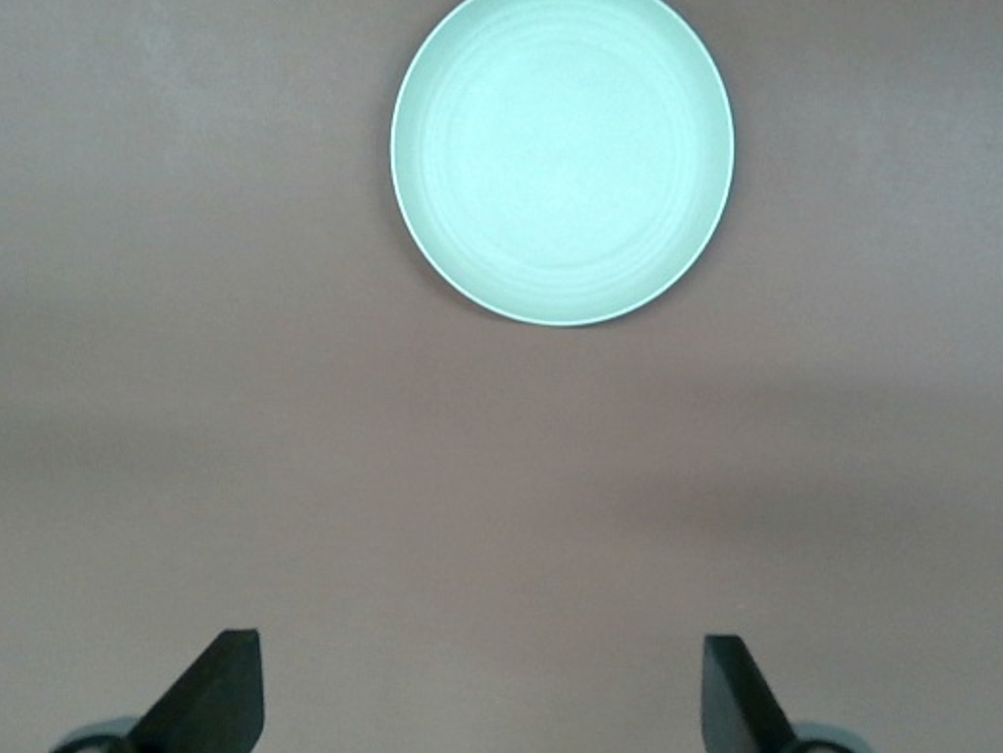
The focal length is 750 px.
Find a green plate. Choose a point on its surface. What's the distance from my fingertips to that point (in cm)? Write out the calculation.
Where the fingertips would meet: at (490, 651), depth ~ 16.4 cm
Green plate: at (562, 122), depth ~ 50.5 cm
Forward = object depth - fingertip depth = 50.5 - 16.4 = 34.1 cm
Right of the fingertips ~ 2.6 cm
Down from the fingertips ~ -23.2 cm
Total distance = sqrt(forward**2 + right**2 + down**2) = sqrt(34.1**2 + 2.6**2 + (-23.2)**2) = 41.3 cm
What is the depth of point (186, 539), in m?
0.577
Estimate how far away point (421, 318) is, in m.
0.539
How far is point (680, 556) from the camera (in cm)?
58.3
